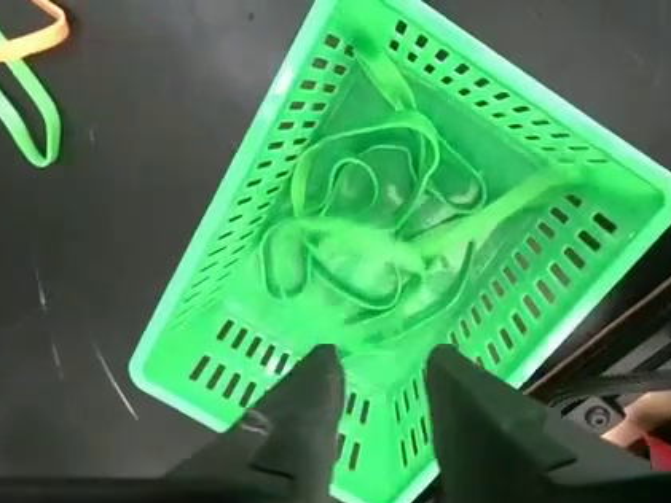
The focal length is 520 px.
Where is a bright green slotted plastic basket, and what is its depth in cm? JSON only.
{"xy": [584, 152], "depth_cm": 14.5}
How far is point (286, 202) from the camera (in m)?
0.20
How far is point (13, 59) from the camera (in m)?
0.20
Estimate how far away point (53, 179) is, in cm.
21.8
